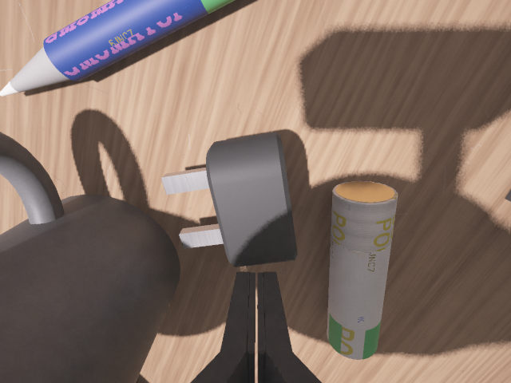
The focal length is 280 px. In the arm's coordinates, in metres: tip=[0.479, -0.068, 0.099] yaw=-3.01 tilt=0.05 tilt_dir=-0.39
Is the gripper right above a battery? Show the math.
Battery: pixel (358, 265)
Spot straight below the gripper: (259, 242)
Offset right in the image ≈ 0.035 m
Offset up in the image ≈ 0.005 m, ignoring height (the point only appears below the landing spot because of the viewpoint)
Image right, in the arm's axes = (cos(yaw), sin(yaw)) = (cos(-3.01), sin(-3.01)) = (-0.991, -0.131)
Image up, in the arm's axes = (-sin(yaw), cos(yaw)) = (0.131, -0.991)
Move = offset right * image right + offset up * image up = 0.035 * (-0.991, -0.131) + 0.005 * (0.131, -0.991) = (-0.034, -0.010) m
Goal = tip + move = (0.479, -0.068) + (-0.034, -0.010) = (0.445, -0.078) m
Length of the move = sqrt((-0.034)^2 + (-0.010)^2) = 0.035 m
Lined up (within 0.02 m)? 0.035 >= 0.02, so no
